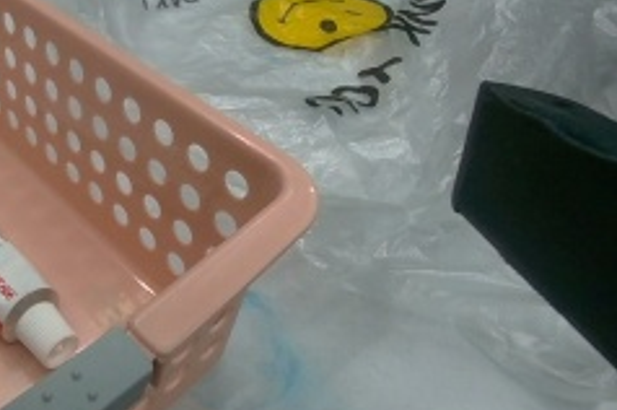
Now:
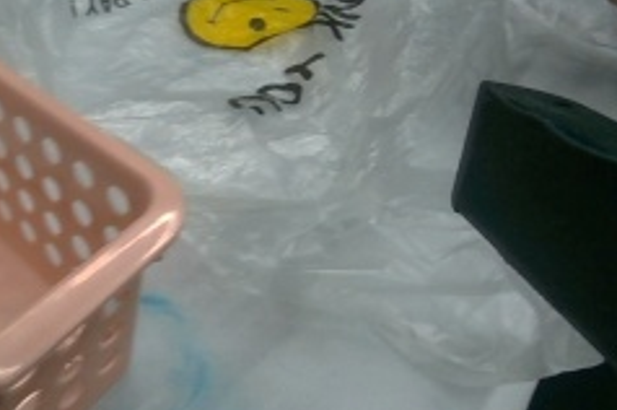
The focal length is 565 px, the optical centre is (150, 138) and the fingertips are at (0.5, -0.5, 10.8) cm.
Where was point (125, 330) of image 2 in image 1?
[230, 317]
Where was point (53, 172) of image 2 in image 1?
[161, 155]
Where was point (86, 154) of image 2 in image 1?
[205, 137]
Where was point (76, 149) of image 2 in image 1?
[193, 132]
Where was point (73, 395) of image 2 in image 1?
[177, 378]
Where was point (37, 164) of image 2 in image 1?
[144, 146]
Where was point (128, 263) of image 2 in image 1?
[270, 245]
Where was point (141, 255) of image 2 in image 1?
[282, 239]
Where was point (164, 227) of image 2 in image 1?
[301, 213]
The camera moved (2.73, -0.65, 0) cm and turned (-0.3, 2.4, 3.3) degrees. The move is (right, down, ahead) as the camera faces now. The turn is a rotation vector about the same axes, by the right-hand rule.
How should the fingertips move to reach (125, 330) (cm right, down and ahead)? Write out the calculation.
Match in image 1: (230, 317)
Lens distortion: small
Corrected for the turn = (230, 317) rotated by (0.3, -2.4, -3.3) degrees = (216, 309)
Shift in x = 216 - 125 = 91 px
Pixels from centre = 216 - 150 = 66 px
Depth = (focal length · move right - pixels from centre · move ahead) / shift = (565 · 2.73 - 66 · 0) / 91 = (1542.45 - 0) / 91 = 1542.45 / 91 = 16.9 cm
Right of the camera = (x - centre x) · depth / focal length = (125 - 150) · 16.9 / 565 = -0.7 cm
Down from the camera = (y - centre y) · depth / focal length = (330 - 138) · 16.9 / 565 = 5.7 cm
From the fingertips = (right, down, depth) - fingertips = (-0.7, 5.7, 16.9) - (0.5, -0.5, 10.8) = (-1.2, 6.2, 6.1) cm
Would closing now pinch that exact spot? no
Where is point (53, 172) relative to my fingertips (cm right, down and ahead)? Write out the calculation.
Match in image 1: (161, 155)
Lens distortion: small
Corrected for the turn = (161, 155) rotated by (0.3, -2.4, -3.3) degrees = (138, 152)
Shift in x = 138 - 53 = 85 px
Pixels from centre = 138 - 150 = -12 px
Depth = (focal length · move right - pixels from centre · move ahead) / shift = (565 · 2.73 - (-12) · 0) / 85 = (1542.45 - 0) / 85 = 1542.45 / 85 = 18.1 cm
Right of the camera = (x - centre x) · depth / focal length = (53 - 150) · 18.1 / 565 = -3.1 cm
Down from the camera = (y - centre y) · depth / focal length = (172 - 138) · 18.1 / 565 = 1.1 cm
From the fingertips = (right, down, depth) - fingertips = (-3.1, 1.1, 18.1) - (0.5, -0.5, 10.8) = (-3.6, 1.6, 7.3) cm
Would closing now pinch that exact spot? no
